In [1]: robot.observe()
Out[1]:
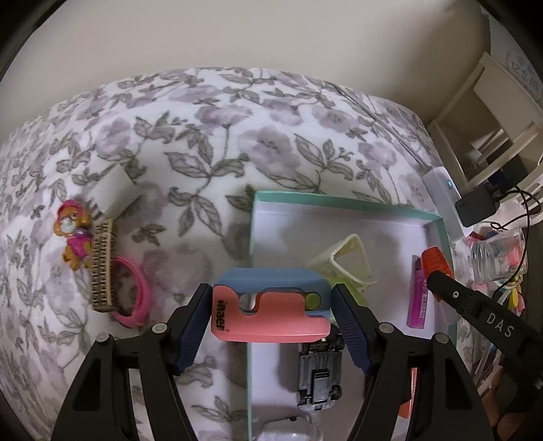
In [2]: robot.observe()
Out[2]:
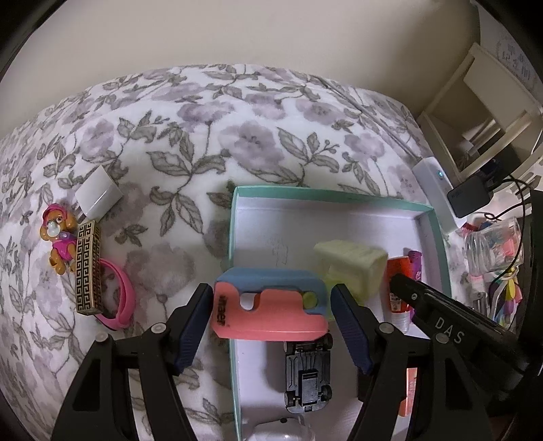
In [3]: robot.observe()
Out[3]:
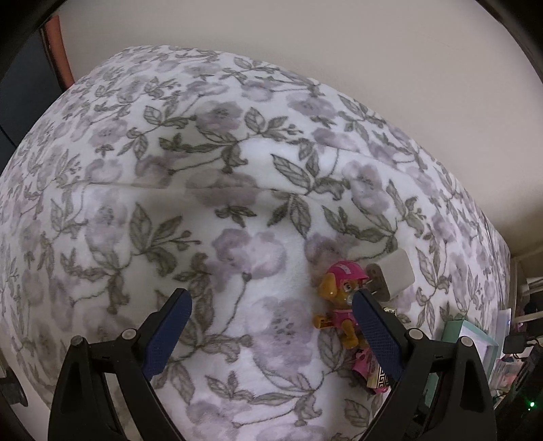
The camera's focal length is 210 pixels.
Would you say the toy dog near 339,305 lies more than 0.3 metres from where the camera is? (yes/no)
No
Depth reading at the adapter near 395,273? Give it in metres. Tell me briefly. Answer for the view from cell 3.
Estimated at 0.174 metres.
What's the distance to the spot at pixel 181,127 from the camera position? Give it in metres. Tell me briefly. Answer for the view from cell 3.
It's 0.219 metres away.
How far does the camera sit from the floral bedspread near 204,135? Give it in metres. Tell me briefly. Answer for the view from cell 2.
It's about 0.204 metres away.
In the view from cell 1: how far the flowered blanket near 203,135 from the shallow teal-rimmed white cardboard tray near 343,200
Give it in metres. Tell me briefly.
Straight line: 0.167 metres.
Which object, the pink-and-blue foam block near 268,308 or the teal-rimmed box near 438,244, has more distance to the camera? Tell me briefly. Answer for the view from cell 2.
Probably the teal-rimmed box.
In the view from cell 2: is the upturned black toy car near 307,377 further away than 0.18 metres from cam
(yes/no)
No
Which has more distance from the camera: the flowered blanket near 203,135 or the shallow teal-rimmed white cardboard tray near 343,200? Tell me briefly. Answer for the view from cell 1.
The flowered blanket sits farther back.
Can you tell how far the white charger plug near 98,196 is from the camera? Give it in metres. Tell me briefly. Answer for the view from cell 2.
Around 0.139 metres.
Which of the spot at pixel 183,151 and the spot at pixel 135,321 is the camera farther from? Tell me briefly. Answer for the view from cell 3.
The spot at pixel 183,151 is further.
